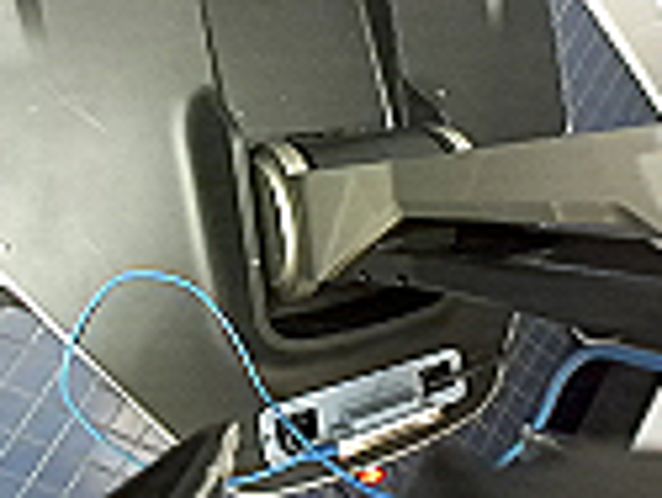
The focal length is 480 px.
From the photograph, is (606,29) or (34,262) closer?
(34,262)

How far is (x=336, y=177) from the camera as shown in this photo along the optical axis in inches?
10.98

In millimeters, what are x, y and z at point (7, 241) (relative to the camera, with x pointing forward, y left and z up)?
(318, 230, 6)

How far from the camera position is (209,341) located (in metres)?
0.380

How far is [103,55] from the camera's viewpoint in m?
0.354

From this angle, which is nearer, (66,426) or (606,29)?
(66,426)

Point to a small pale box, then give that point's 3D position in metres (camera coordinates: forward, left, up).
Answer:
(362, 410), at (0.443, -0.029, -0.151)

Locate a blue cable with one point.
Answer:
(177, 283)

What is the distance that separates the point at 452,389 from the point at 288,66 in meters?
0.358

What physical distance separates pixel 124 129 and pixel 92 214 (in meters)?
0.071

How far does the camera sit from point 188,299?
1.221 feet

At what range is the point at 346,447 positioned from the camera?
1.366ft

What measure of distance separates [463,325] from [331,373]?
15.6 centimetres

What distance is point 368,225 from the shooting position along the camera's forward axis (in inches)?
10.76

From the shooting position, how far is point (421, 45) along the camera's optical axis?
1.603 ft

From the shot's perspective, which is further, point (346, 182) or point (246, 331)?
point (246, 331)

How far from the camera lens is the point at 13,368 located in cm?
59.3

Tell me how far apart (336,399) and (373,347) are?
2.37 inches

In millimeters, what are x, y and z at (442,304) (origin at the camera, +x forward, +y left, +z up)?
(460, -104, -53)
